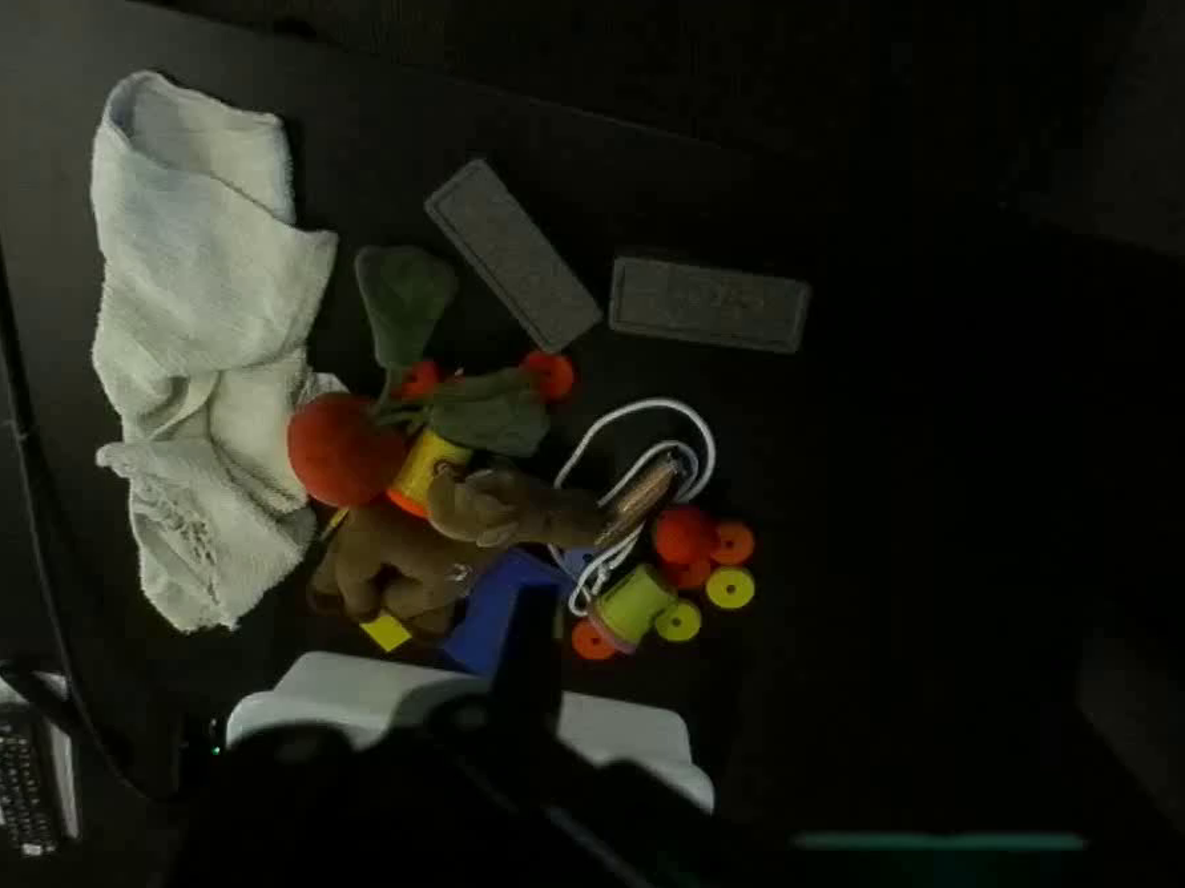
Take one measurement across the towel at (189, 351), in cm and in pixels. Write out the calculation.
Real span ≈ 14.0 cm
Edges: (92, 352), (303, 350)
Apparent span = √((303 - 92)² + (352 - 350)²) = 211 px
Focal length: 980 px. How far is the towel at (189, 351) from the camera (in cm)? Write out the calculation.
Distance from the camera = focal length × real span / apparent span = 980 × 14.0 / 211 = 65.0 cm
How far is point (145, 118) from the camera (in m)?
0.599
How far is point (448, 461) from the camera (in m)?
0.669
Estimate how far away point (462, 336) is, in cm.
66.1
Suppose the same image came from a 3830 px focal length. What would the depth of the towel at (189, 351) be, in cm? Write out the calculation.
Distance from the camera = focal length × real span / apparent span = 3830 × 14.0 / 211 = 254.1 cm
